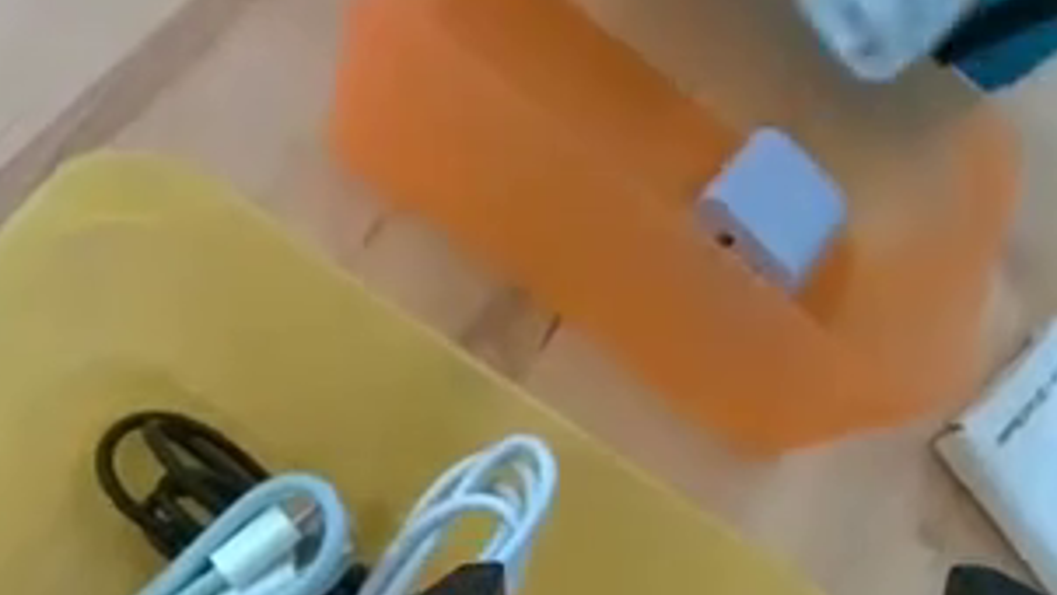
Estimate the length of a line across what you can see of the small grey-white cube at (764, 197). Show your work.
Physical size: about 4.1 cm
Edge pixels: (728, 166), (826, 250)
Size in pixels = sqrt((826 - 728)^2 + (250 - 166)^2) = 129 px
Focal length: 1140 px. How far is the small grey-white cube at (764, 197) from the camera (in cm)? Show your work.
Depth = focal length * physical size / size in pixels = 1140 * 4.1 / 129 = 36.2 cm
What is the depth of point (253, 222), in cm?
22.3
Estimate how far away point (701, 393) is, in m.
0.331
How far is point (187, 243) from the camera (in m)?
0.234
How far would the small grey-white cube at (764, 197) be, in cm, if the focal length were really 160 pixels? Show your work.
Depth = focal length * physical size / size in pixels = 160 * 4.1 / 129 = 5.1 cm
